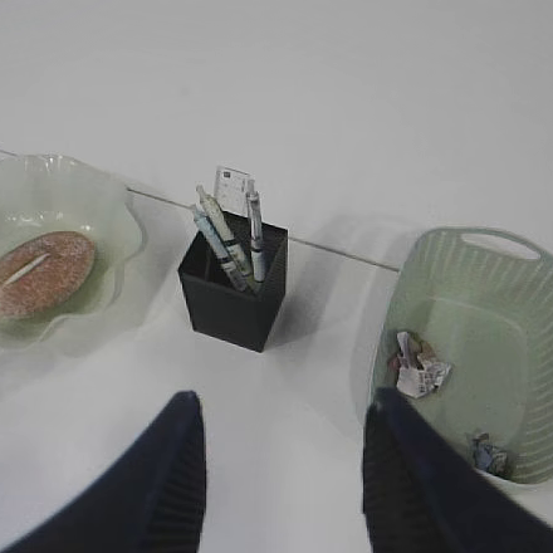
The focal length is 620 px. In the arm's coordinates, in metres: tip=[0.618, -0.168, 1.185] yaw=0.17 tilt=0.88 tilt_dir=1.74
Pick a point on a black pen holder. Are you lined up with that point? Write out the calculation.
Black pen holder: pixel (233, 292)
Going straight down, the gripper lands at: (274, 536)
Gap right in the image: about -0.033 m
Gap up in the image: about 0.176 m
Image right, in the arm's axes = (cos(yaw), sin(yaw)) = (cos(0.17), sin(0.17)) = (0.986, 0.169)
Image up, in the arm's axes = (-sin(yaw), cos(yaw)) = (-0.169, 0.986)
Move = gap right * image right + gap up * image up = -0.033 * (0.986, 0.169) + 0.176 * (-0.169, 0.986) = (-0.062, 0.168) m
New position = tip + move = (0.618, -0.168) + (-0.062, 0.168) = (0.556, 0.000) m
Length of the move = sqrt((-0.062)^2 + 0.168^2) = 0.179 m
Lined up (within 0.02 m)? 0.179 >= 0.02, so no
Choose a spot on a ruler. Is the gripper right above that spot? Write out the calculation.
Ruler: pixel (230, 191)
Going straight down, the gripper lands at: (274, 536)
Gap right in the image: about -0.036 m
Gap up in the image: about 0.264 m
Image right, in the arm's axes = (cos(yaw), sin(yaw)) = (cos(0.17), sin(0.17)) = (0.986, 0.169)
Image up, in the arm's axes = (-sin(yaw), cos(yaw)) = (-0.169, 0.986)
Move = gap right * image right + gap up * image up = -0.036 * (0.986, 0.169) + 0.264 * (-0.169, 0.986) = (-0.080, 0.254) m
New position = tip + move = (0.618, -0.168) + (-0.080, 0.254) = (0.538, 0.086) m
Length of the move = sqrt((-0.080)^2 + 0.254^2) = 0.266 m
Lined up (within 0.02 m)? 0.266 >= 0.02, so no
